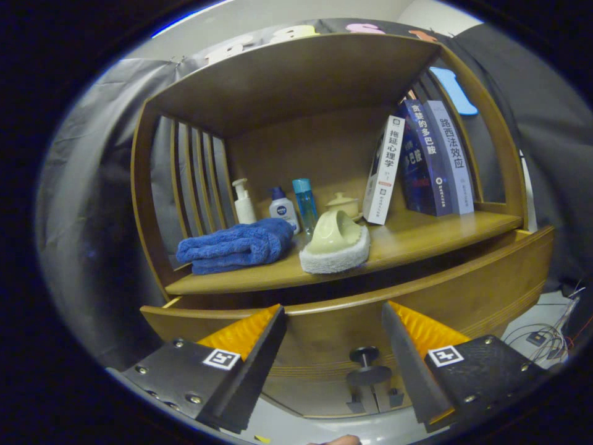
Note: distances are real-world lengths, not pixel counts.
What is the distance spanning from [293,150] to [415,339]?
0.56 m

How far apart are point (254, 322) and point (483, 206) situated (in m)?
0.37

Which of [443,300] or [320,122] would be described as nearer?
[443,300]

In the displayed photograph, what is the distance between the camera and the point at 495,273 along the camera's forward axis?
0.360 ft

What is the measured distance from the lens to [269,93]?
35.9 cm

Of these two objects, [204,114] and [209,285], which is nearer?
[209,285]

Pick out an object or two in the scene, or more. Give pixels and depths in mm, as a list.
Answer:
- little lidded jar [342, 203]: 419 mm
- white cloth [338, 254]: 185 mm
- folded blue towel [235, 246]: 270 mm

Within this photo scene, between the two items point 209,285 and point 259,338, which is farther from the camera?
point 209,285

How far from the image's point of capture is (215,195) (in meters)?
0.47

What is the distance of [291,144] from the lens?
1.753ft

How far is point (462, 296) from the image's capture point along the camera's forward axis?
4.62 inches

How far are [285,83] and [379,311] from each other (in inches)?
18.43

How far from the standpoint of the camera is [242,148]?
0.56 meters

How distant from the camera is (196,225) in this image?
0.38 meters

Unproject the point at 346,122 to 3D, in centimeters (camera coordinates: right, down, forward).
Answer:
(12.5, -32.6, 49.6)

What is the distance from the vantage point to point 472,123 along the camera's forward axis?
441 mm

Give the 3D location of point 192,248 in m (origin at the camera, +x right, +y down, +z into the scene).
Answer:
(-0.170, 0.045, 0.294)

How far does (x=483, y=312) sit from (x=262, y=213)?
55.3cm
